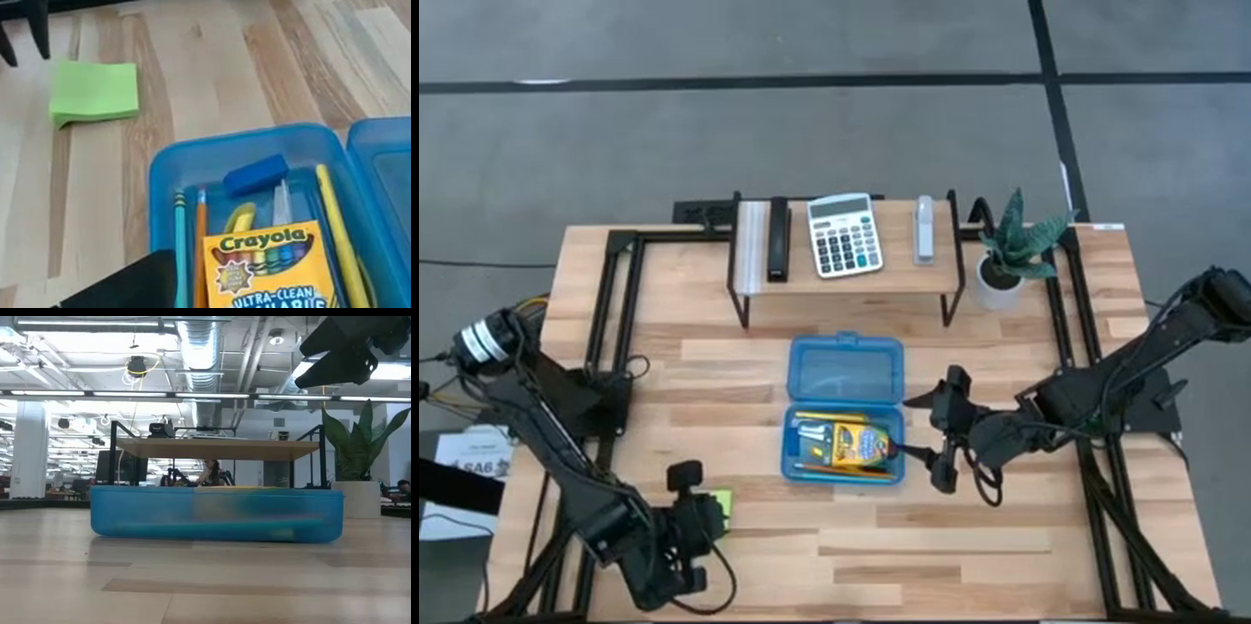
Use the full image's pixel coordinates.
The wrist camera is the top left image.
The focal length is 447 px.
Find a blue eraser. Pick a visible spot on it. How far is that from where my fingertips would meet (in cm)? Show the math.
Where the fingertips would meet: pixel (315, 268), depth ≈ 10.9 cm
Blue eraser: pixel (258, 174), depth ≈ 34.4 cm
Ahead = object depth − fingertip depth = 34.4 − 10.9 = 23.5 cm
Right of the fingertips ≈ -2.2 cm
Down from the fingertips ≈ -3.3 cm
Total distance = √(ahead² + right² + down²) = √(23.5² + (-2.2)² + (-3.3)²) = 23.8 cm
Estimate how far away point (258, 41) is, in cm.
49.1
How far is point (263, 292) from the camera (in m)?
0.248
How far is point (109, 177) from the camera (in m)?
0.369
